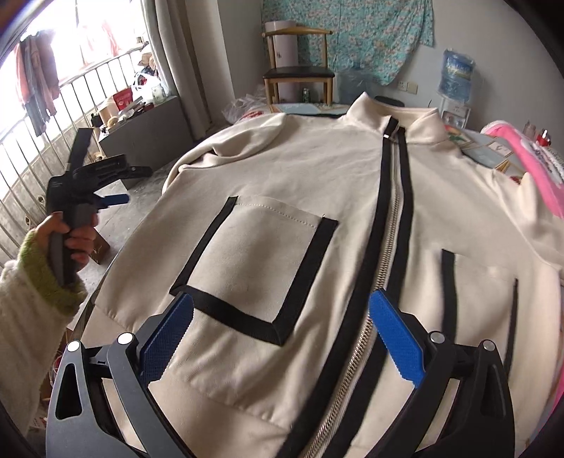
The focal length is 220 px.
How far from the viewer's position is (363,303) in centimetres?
13.9

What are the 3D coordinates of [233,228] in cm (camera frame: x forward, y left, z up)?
(18.0, 3.8, 0.4)

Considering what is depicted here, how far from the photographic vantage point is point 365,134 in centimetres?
29.8

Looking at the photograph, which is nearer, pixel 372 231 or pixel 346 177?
pixel 372 231

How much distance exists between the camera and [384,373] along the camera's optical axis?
0.349ft

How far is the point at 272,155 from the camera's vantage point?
0.871 feet

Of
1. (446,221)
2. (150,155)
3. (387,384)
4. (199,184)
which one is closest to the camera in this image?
(387,384)

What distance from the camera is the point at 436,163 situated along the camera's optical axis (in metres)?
0.242

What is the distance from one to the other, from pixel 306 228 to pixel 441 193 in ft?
0.576

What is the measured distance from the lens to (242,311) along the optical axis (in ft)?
0.456

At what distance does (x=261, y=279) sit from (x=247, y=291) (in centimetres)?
1.3

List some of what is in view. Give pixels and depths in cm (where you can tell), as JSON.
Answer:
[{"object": "cream zip-up jacket", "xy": [288, 197], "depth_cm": 21.0}, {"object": "water bottle", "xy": [456, 76]}, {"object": "wooden chair", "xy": [297, 76], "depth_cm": 97.2}]

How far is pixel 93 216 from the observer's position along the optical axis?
0.204m

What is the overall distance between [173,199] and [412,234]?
248mm

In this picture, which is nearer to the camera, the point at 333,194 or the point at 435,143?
the point at 333,194

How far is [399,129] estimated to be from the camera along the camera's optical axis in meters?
0.299

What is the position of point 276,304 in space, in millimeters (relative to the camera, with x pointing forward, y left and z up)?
(141, 2, -48)

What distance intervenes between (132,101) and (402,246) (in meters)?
1.531
